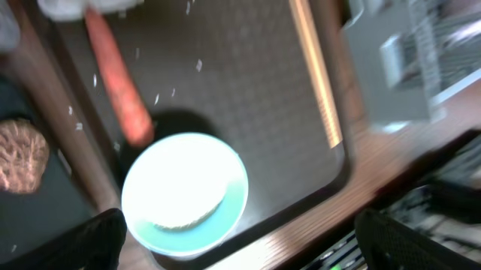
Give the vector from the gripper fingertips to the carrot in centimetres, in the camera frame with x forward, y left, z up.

(13.4, 10.1, 4.9)

